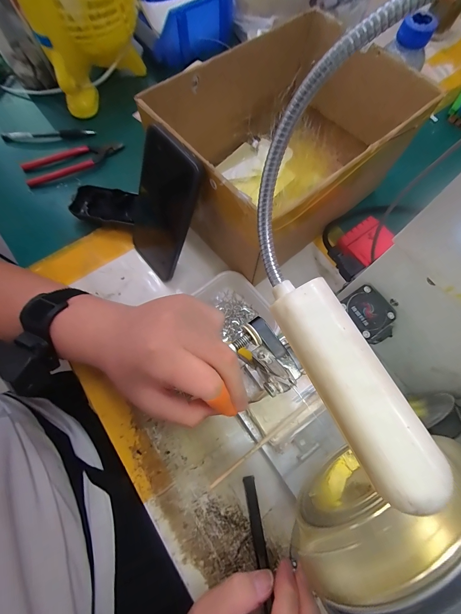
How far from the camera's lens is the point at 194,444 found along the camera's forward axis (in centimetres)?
30.4

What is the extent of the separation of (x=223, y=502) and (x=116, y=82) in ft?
2.247

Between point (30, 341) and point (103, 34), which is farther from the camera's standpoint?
point (103, 34)

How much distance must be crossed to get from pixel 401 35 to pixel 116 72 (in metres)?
0.442

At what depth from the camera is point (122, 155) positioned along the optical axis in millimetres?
433

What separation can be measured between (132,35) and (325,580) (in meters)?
0.703

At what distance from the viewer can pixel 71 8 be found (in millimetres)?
332

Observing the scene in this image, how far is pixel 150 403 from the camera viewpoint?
0.216 m

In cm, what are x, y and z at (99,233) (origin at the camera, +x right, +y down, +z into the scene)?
(-18.1, -10.1, 38.3)

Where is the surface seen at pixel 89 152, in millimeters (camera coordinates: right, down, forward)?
(-220, -241, 430)

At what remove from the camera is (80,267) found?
386mm

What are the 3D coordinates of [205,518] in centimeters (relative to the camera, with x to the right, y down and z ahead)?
(-2.5, 21.8, 28.5)

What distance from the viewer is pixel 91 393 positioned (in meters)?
0.319

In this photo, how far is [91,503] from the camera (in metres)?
0.317

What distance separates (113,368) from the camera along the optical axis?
0.221m

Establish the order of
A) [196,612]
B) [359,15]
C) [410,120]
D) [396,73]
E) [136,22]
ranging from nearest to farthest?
1. [196,612]
2. [410,120]
3. [396,73]
4. [136,22]
5. [359,15]

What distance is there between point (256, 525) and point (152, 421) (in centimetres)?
15.2

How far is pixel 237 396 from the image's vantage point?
8.35 inches

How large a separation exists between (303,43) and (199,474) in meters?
0.536

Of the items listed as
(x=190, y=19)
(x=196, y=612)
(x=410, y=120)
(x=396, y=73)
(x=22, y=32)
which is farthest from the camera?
(x=190, y=19)

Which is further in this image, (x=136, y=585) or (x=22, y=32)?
(x=22, y=32)

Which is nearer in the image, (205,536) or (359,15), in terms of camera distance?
(205,536)
